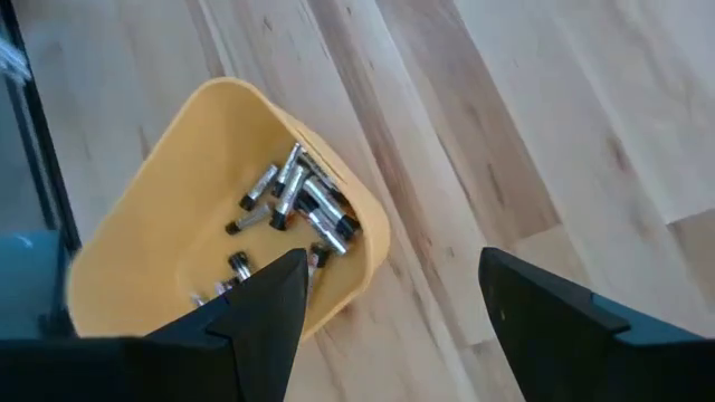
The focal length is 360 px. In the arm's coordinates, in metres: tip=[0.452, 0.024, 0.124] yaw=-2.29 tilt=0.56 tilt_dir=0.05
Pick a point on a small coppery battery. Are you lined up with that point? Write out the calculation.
Small coppery battery: at (251, 195)
Where the gripper would land: (461, 236)
Gap right in the image ≈ -0.151 m
Gap up in the image ≈ 0.026 m
Image right, in the arm's axes = (cos(yaw), sin(yaw)) = (cos(-2.29), sin(-2.29)) = (-0.659, -0.752)
Image up, in the arm's axes = (-sin(yaw), cos(yaw)) = (0.752, -0.659)
Move = gap right × image right + gap up × image up = -0.151 × (-0.659, -0.752) + 0.026 × (0.752, -0.659) = (0.119, 0.096) m
Goal = tip + move = (0.452, 0.024) + (0.119, 0.096) = (0.571, 0.120) m
Length of the move = √(0.119² + 0.096²) = 0.153 m
Lined up (within 0.02 m)? 0.153 ≥ 0.02, so no
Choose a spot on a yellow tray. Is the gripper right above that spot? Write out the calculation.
Yellow tray: at (154, 255)
Where the gripper would land: (461, 236)
Gap right in the image ≈ -0.220 m
Gap up in the image ≈ -0.019 m
Image right, in the arm's axes = (cos(yaw), sin(yaw)) = (cos(-2.29), sin(-2.29)) = (-0.659, -0.752)
Image up, in the arm's axes = (-sin(yaw), cos(yaw)) = (0.752, -0.659)
Move = gap right × image right + gap up × image up = -0.220 × (-0.659, -0.752) + (-0.019) × (0.752, -0.659) = (0.131, 0.178) m
Goal = tip + move = (0.452, 0.024) + (0.131, 0.178) = (0.583, 0.202) m
Length of the move = √(0.131² + 0.178²) = 0.221 m
Lined up (within 0.02 m)? 0.221 ≥ 0.02, so no
